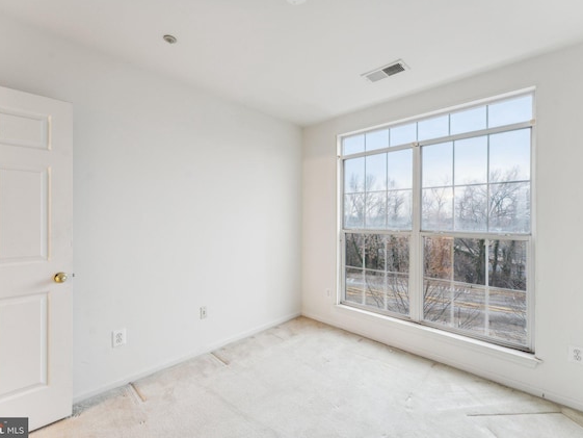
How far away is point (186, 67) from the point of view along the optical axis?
2341 millimetres

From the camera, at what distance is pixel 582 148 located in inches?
80.2

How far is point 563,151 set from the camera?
2.10 metres

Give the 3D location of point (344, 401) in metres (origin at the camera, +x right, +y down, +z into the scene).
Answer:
(0.39, 1.33, 2.08)

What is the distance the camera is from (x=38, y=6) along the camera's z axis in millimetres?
1687

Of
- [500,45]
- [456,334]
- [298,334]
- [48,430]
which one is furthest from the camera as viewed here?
[298,334]

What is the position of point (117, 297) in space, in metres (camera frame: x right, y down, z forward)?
(-1.37, 0.61, 2.22)

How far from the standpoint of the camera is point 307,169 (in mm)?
3815

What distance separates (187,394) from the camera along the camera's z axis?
211cm

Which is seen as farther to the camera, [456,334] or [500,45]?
[456,334]

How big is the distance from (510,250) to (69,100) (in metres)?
3.59

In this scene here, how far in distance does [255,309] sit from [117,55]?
271cm

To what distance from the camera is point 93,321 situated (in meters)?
2.09

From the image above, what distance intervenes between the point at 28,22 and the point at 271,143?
2225mm

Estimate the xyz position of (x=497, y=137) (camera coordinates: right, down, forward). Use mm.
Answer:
(1764, -696, 2459)

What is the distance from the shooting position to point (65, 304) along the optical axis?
1.83 meters

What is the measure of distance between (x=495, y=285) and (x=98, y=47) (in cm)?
368

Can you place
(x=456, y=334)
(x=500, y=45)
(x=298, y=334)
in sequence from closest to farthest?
(x=500, y=45) < (x=456, y=334) < (x=298, y=334)

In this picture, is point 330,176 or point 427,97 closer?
point 427,97

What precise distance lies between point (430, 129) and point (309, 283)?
2301 millimetres

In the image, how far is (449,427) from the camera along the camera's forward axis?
1.83 meters

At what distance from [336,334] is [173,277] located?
1901 mm

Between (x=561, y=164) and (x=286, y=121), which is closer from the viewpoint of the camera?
(x=561, y=164)
